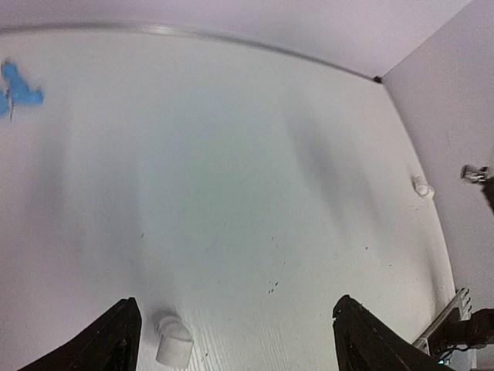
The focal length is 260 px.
Input: Sweeping left in the camera image, does the gripper travel away from or toward the white fitting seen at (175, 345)?
Output: toward
Input: Which is horizontally closer to the left edge of the image, the white fitting or the blue faucet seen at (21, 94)?
Output: the blue faucet
Input: Suppose the picture is rotated 180 degrees. Which side of the gripper would the blue faucet then be on, right or left?
Output: right
